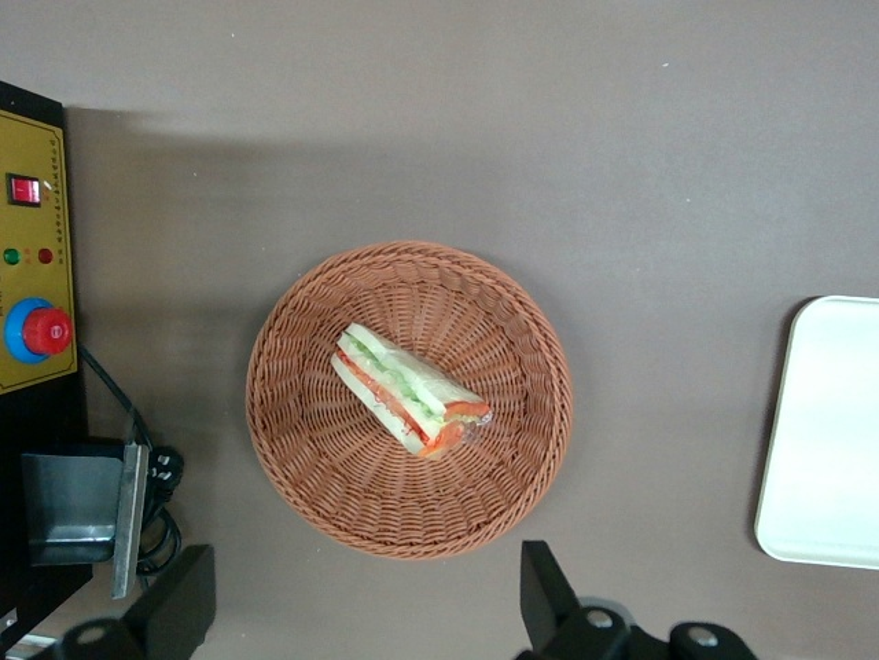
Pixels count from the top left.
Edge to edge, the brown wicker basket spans 28.8 cm.
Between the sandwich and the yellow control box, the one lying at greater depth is the yellow control box.
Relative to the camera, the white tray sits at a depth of 51.8 cm.
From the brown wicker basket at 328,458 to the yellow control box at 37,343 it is 27.6 cm.
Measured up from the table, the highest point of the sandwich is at 13.2 cm.
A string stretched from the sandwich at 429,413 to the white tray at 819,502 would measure 40.9 cm.
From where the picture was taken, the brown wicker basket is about 53.0 cm away.
